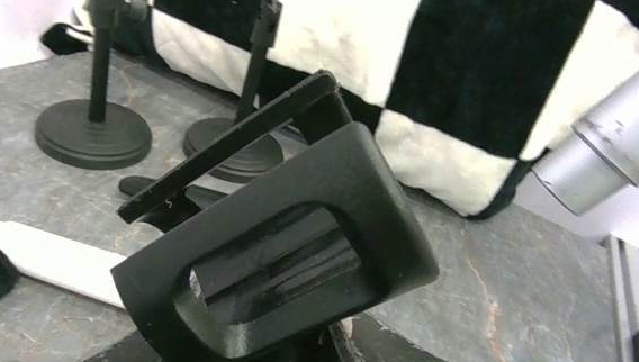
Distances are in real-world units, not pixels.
distance from point (536, 256) to point (277, 326) is roughly 55.2cm
From where the picture was taken, point (216, 180) is about 48.7cm away.
The distance between the lens and point (86, 109) is 47.9cm.
Taking depth into account, point (33, 39) and point (569, 48) are 60.7cm apart.
